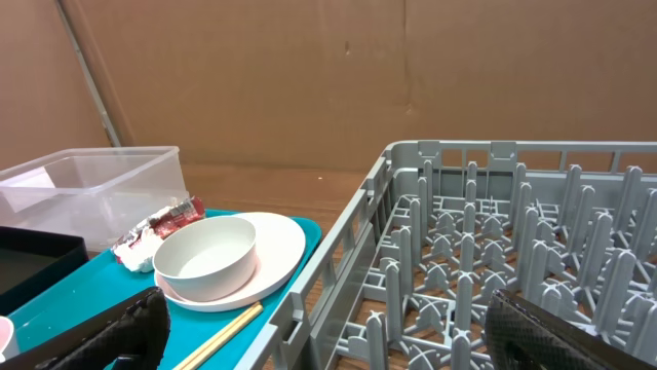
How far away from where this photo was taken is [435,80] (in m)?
0.542

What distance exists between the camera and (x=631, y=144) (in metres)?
0.374

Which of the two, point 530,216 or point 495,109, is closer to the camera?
point 530,216

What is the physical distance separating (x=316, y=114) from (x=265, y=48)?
158mm

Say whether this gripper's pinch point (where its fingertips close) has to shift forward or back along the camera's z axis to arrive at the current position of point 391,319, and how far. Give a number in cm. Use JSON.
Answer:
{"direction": "forward", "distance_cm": 17.8}

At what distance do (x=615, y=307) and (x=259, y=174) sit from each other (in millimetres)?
604

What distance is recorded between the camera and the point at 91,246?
499 mm

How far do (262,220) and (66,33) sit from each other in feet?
2.673

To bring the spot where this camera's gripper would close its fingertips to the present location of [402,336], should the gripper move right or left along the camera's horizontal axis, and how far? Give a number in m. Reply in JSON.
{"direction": "right", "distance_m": 0.066}

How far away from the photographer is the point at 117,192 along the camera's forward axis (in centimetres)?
48.4

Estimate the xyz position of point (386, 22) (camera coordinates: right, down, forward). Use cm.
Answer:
(9.8, -25.9, 53.2)

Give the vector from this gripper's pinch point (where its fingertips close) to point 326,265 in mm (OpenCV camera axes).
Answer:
(1, 32, 176)

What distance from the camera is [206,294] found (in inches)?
13.63

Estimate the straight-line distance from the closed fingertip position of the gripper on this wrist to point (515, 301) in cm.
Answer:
5.0

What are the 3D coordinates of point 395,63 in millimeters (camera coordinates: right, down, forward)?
(117, -201, 554)

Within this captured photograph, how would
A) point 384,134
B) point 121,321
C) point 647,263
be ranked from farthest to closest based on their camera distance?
1. point 384,134
2. point 647,263
3. point 121,321

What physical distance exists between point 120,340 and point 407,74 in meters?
0.558

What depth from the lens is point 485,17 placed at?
47.8 cm

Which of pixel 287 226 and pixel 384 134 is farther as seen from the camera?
pixel 384 134

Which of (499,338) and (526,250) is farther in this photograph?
(526,250)

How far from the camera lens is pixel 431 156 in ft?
1.546

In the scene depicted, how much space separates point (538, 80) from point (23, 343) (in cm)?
72.2

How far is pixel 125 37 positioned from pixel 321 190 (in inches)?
23.73

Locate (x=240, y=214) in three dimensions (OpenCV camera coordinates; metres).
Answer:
(-0.128, 0.046, 0.505)

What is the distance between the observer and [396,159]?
47.9 cm

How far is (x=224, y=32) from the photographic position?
658 millimetres

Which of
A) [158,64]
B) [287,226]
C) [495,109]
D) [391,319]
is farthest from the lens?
[158,64]
